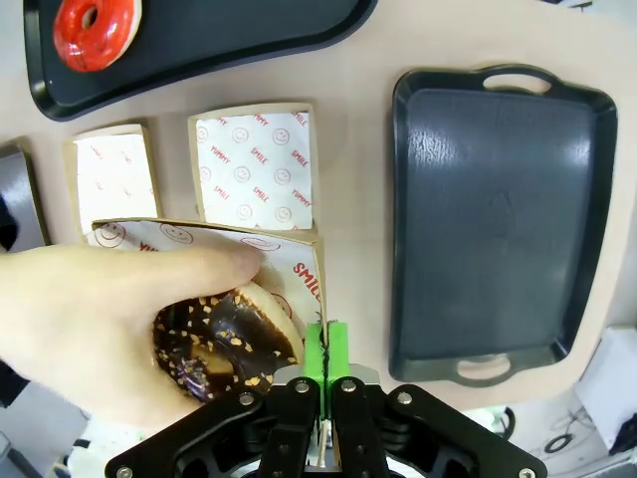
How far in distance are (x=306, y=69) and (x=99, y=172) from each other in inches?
11.36

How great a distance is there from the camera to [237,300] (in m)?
0.163

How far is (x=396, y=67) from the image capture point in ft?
1.111

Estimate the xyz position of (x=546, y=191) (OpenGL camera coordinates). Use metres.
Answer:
(0.274, 0.067, -0.373)

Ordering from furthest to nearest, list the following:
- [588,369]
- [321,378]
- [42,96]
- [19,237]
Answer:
[588,369] → [19,237] → [42,96] → [321,378]

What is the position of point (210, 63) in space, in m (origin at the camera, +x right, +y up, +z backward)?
(-0.116, 0.196, -0.339)

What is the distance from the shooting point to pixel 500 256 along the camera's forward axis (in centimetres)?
40.9

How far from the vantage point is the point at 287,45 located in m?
0.332

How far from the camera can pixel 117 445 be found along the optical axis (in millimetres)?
654

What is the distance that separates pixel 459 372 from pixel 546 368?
0.177 metres

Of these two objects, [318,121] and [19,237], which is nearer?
[318,121]

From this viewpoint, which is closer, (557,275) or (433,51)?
(433,51)

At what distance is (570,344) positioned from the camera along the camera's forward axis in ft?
1.423

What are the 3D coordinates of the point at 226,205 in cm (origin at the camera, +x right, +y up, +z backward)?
(-10.8, 4.9, -40.8)

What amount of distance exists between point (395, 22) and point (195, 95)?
0.229m

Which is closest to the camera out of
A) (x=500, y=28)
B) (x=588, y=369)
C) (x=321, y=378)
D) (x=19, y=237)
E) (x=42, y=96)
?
(x=321, y=378)

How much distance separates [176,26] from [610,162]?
53.0cm

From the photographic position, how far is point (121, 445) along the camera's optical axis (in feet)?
2.178

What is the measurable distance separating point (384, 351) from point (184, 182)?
1.115 ft

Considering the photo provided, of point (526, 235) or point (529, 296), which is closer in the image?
point (526, 235)

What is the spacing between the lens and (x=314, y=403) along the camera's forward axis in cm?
11.0

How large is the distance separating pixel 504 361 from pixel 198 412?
491mm

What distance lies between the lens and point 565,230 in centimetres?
39.0
